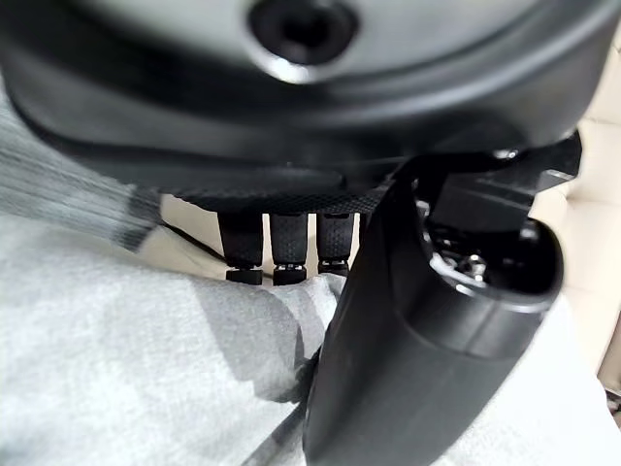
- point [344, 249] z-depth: 150 millimeters
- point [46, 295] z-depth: 86 millimeters
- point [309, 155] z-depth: 60 millimeters
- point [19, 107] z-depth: 51 millimeters
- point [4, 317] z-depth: 81 millimeters
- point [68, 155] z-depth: 61 millimeters
